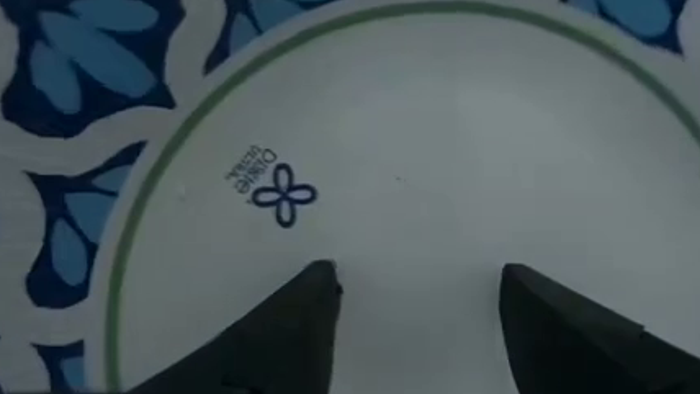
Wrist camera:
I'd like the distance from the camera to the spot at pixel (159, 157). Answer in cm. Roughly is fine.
12 cm.

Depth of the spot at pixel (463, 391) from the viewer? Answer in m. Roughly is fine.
0.12 m.

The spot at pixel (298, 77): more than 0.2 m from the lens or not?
Nope.

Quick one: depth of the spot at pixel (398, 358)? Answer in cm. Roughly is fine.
12 cm.

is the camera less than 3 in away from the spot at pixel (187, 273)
Nope.

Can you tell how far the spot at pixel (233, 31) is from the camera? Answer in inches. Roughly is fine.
5 in.

